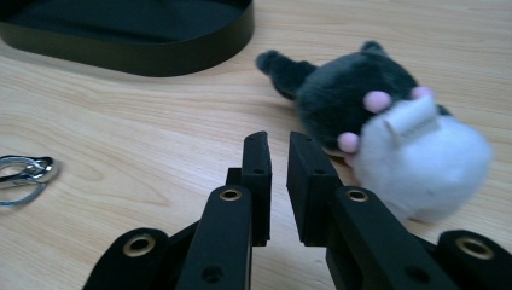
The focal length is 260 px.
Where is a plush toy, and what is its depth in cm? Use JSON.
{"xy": [418, 156], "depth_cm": 10.2}
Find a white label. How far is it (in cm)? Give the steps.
Pixel: (411, 119)
Opposite edges: (389, 129), (436, 107)
Size in pixels = sqrt((436 - 389)^2 + (129 - 107)^2) = 52 px
Physical size: about 2.0 cm
Distance = focal length * physical size / size in pixels = 260 * 2.0 / 52 = 10.0 cm
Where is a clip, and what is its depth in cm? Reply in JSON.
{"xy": [38, 172], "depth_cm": 15.5}
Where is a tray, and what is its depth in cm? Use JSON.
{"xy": [144, 38], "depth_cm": 26.0}
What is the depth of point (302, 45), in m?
0.241
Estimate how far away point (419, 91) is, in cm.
12.6
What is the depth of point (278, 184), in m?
0.152
